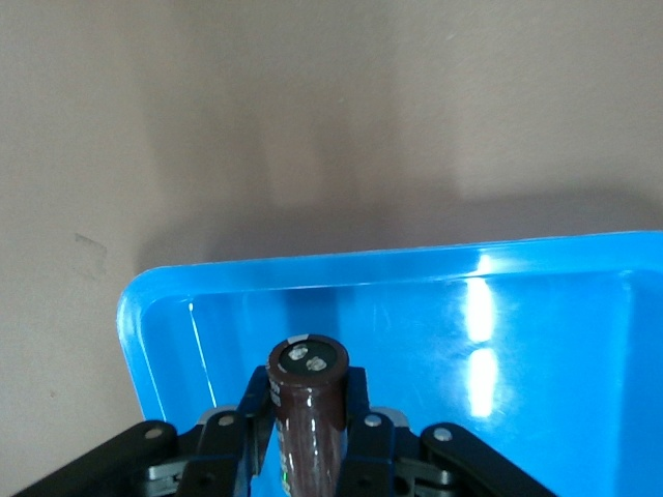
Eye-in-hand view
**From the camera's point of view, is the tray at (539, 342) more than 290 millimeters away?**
no

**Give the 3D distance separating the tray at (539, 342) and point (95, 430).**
about 280 millimeters

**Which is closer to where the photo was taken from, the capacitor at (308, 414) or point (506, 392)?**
the capacitor at (308, 414)

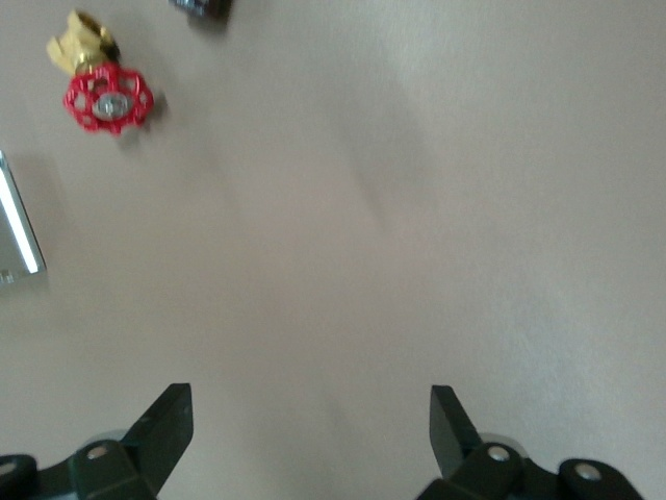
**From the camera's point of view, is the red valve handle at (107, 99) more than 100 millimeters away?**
yes

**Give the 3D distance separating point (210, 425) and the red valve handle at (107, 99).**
about 252 millimeters

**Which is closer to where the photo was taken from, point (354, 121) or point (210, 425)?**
point (354, 121)

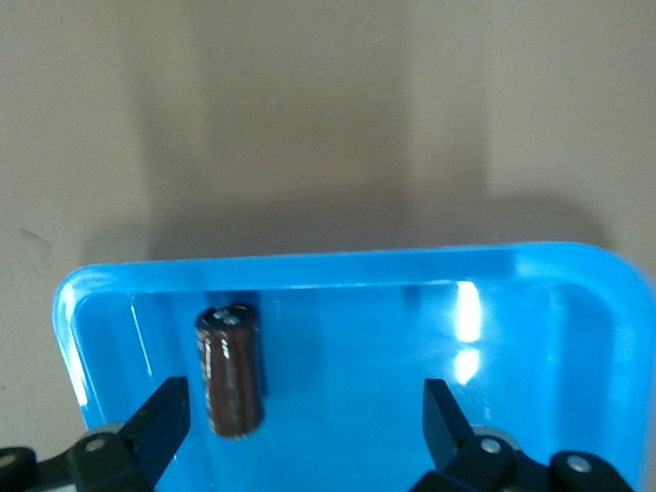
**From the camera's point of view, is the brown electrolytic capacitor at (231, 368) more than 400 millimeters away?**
no

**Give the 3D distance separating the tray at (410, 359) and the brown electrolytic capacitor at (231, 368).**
about 85 millimeters

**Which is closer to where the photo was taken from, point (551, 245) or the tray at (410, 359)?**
point (551, 245)

